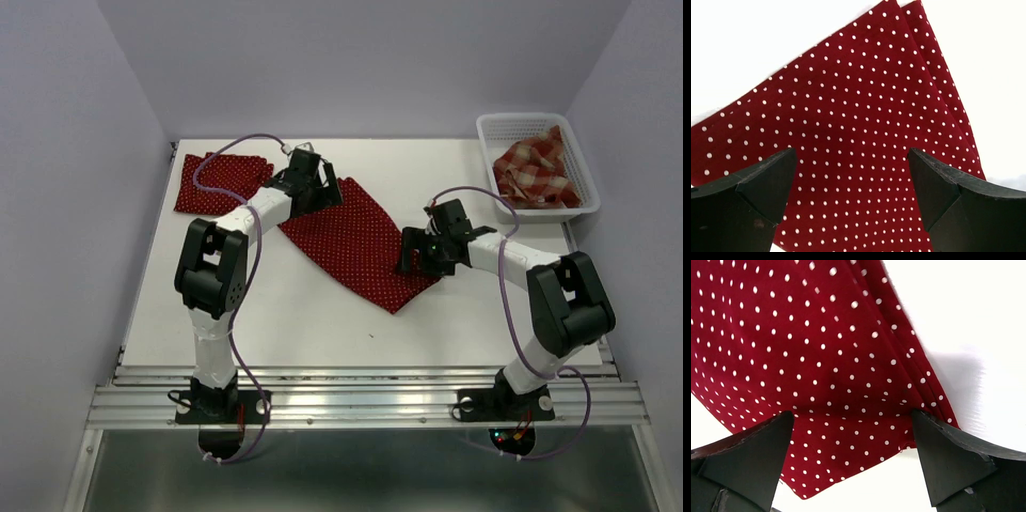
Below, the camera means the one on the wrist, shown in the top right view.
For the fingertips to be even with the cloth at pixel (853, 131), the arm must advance 0.04 m.
